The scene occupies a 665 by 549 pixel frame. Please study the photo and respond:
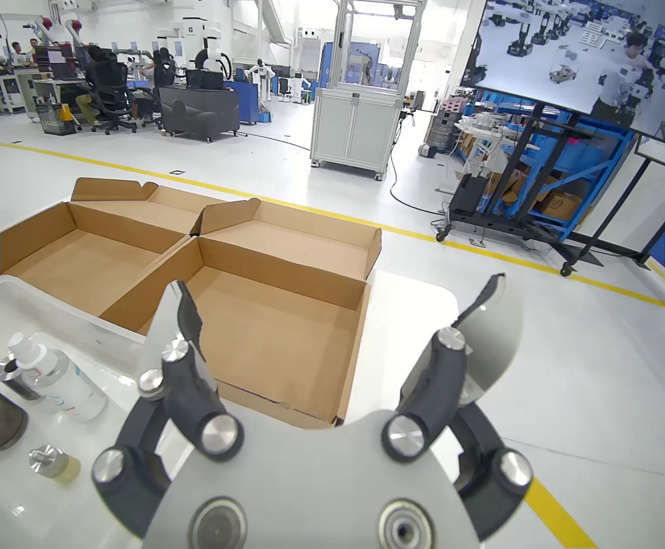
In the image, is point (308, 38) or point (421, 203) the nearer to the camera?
point (421, 203)

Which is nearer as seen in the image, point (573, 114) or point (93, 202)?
point (93, 202)

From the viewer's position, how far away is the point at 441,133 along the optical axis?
338.8cm

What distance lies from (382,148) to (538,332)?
199.6 centimetres

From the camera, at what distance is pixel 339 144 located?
2510 millimetres

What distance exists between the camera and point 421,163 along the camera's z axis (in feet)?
11.126

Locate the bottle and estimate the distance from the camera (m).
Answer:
(58, 380), 0.222 m

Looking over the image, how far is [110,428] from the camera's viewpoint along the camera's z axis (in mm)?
267

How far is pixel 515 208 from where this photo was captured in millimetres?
1814

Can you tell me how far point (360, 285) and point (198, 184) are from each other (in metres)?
2.268

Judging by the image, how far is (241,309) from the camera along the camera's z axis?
0.414m

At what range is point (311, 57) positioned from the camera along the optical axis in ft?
17.018

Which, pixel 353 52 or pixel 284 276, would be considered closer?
pixel 284 276

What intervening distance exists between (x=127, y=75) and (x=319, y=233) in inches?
185.12

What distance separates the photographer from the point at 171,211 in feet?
2.016

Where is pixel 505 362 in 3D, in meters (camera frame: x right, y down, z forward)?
(0.061, 0.033, 0.081)

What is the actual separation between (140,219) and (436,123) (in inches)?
153.15

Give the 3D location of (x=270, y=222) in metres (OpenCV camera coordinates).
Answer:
(-0.136, -0.104, 0.626)
